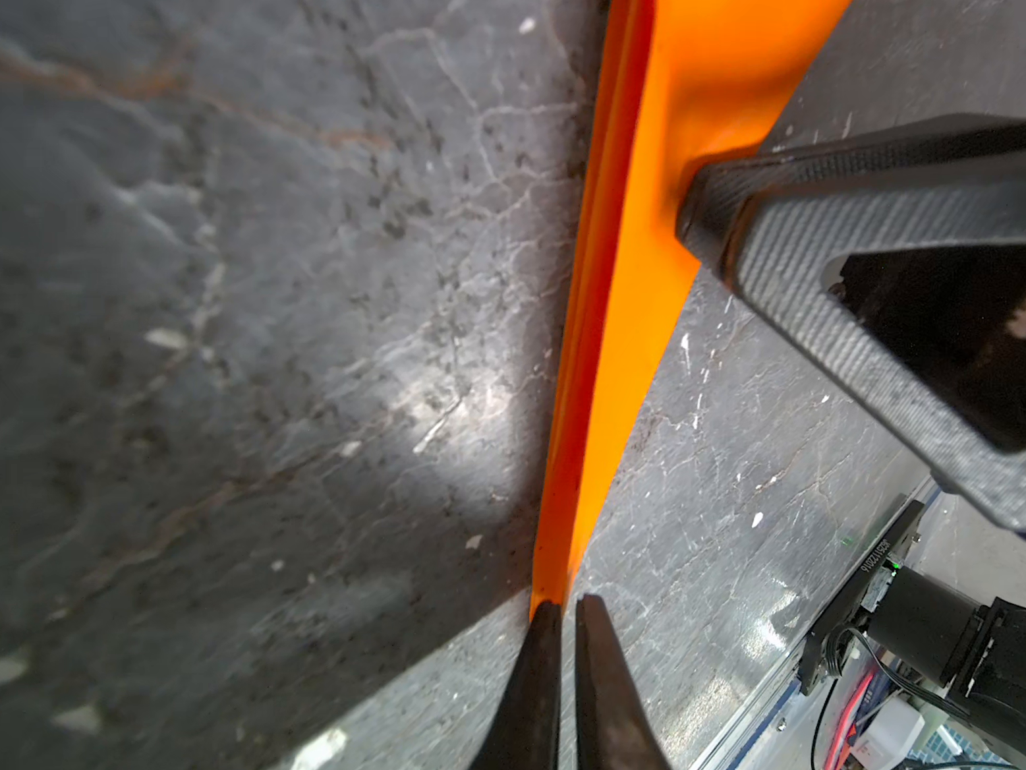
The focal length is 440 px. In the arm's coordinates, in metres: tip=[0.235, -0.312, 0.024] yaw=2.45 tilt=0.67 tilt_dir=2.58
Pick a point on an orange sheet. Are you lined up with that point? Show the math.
Orange sheet: pixel (692, 100)
Going straight down, the gripper lands at: (540, 600)
Offset right in the picture ~ 0.035 m
Offset up in the picture ~ 0.096 m
Picture right, in the arm's axes = (cos(yaw), sin(yaw)) = (cos(2.45), sin(2.45)) = (-0.770, 0.638)
Picture up, in the arm's axes = (-sin(yaw), cos(yaw)) = (-0.638, -0.770)
Move = offset right * picture right + offset up * picture up = 0.035 * (-0.770, 0.638) + 0.096 * (-0.638, -0.770) = (-0.088, -0.052) m
Goal = tip + move = (0.235, -0.312) + (-0.088, -0.052) = (0.147, -0.364) m
Distance to move = sqrt((-0.088)**2 + (-0.052)**2) = 0.102 m
Lined up (within 0.02 m)? 0.102 >= 0.02, so no
